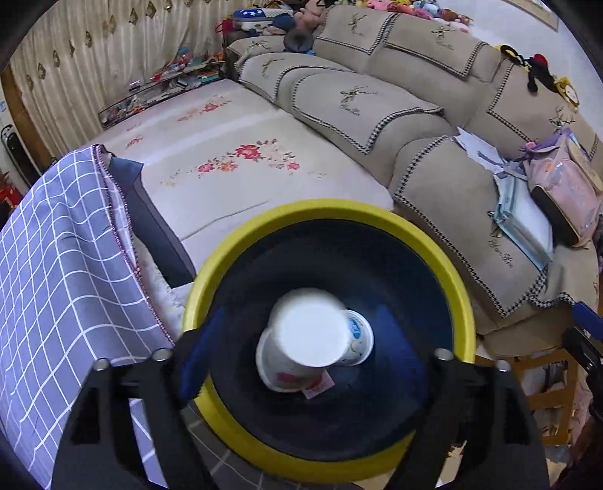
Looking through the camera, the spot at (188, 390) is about 6 centimetres away.
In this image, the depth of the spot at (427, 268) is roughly 19 centimetres.
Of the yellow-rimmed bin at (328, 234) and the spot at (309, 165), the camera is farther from the spot at (309, 165).
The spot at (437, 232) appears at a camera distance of 69 centimetres.
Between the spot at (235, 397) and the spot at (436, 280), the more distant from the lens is the spot at (436, 280).
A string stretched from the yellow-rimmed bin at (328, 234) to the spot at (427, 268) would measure 10 centimetres.
